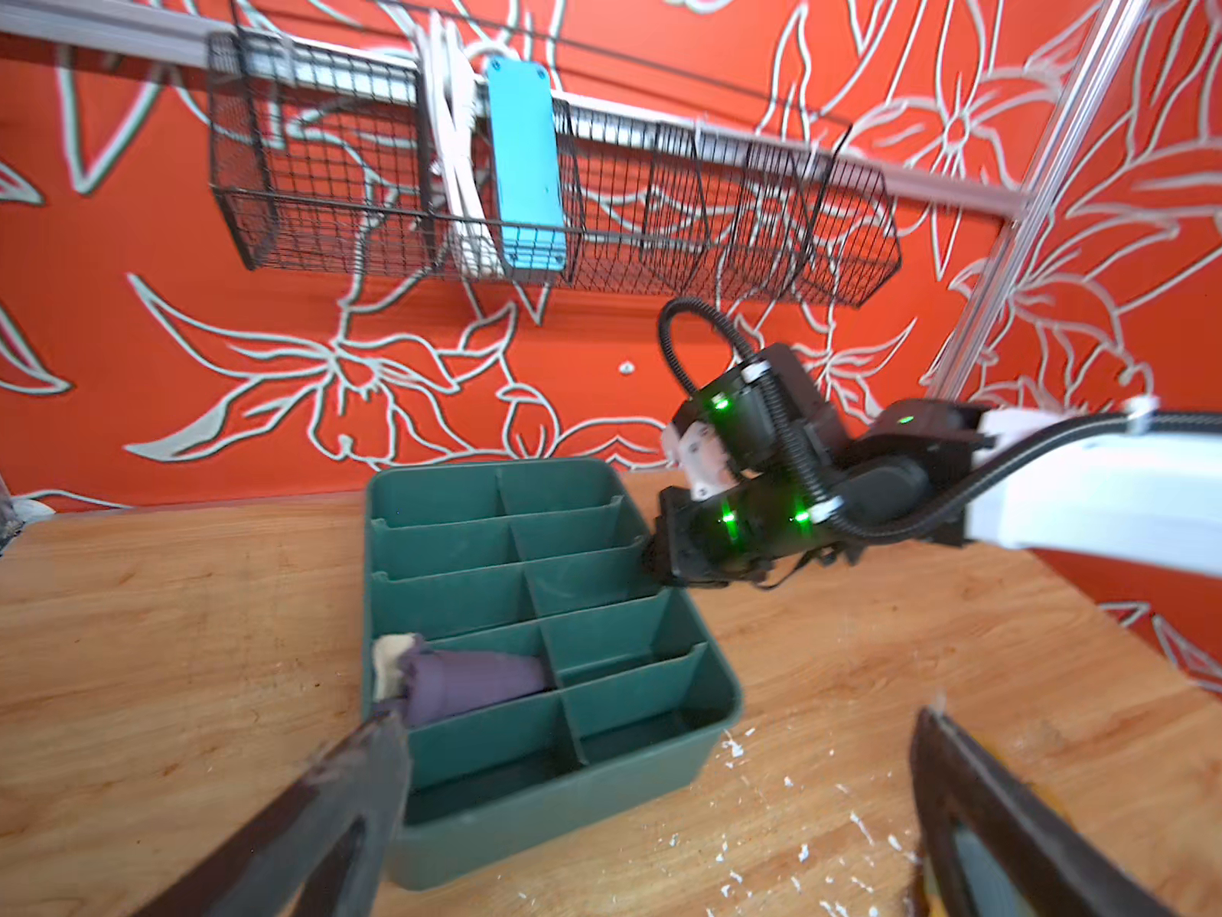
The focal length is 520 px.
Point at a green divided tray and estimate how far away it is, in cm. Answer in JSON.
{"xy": [500, 546], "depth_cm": 48.2}
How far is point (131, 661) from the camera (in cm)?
39.2
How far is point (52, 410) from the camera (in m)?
0.472
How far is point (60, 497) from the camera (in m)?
0.507
